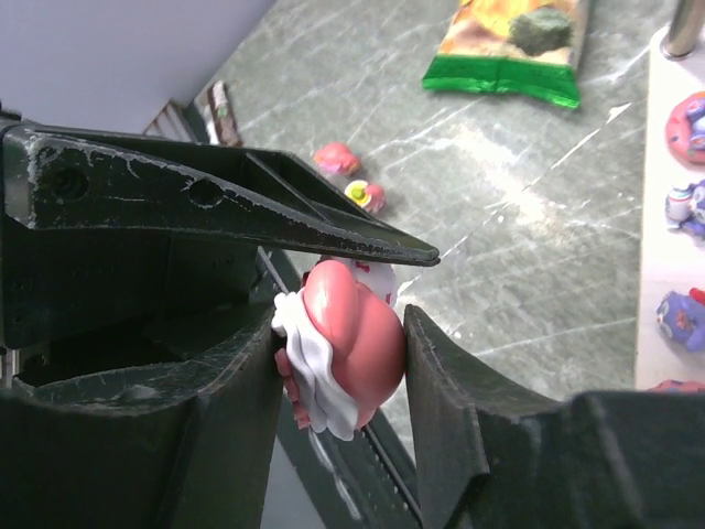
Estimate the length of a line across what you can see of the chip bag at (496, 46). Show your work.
Real size ≈ 14.5 cm
Endpoints: (443, 41), (579, 54)
Size in the image = √((579 - 443)² + (54 - 41)²) = 137 px
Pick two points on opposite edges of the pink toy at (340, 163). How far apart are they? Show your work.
Real size ≈ 4.9 cm
Endpoints: (324, 146), (351, 174)
Size in the image = √((351 - 324)² + (174 - 146)²) = 39 px
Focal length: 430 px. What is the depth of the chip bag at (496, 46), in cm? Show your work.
Distance from the camera = focal length × real size / size in the image = 430 × 14.5 / 137 = 45.5 cm
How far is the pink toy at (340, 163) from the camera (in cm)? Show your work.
Distance from the camera = focal length × real size / size in the image = 430 × 4.9 / 39 = 54.0 cm
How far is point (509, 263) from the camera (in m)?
0.488
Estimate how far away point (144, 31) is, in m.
0.651
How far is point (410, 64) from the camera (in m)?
0.573
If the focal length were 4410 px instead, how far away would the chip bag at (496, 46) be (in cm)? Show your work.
Distance from the camera = focal length × real size / size in the image = 4410 × 14.5 / 137 = 466.8 cm
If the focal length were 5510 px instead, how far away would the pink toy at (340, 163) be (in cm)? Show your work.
Distance from the camera = focal length × real size / size in the image = 5510 × 4.9 / 39 = 692.3 cm
